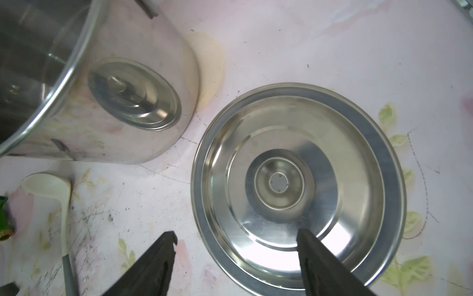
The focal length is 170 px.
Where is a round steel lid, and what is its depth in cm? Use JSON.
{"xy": [296, 163], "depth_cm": 20.1}
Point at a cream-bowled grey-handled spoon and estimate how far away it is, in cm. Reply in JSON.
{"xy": [43, 184], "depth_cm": 38.0}
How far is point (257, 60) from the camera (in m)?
0.263
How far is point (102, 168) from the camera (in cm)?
33.0
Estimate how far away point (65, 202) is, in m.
0.347
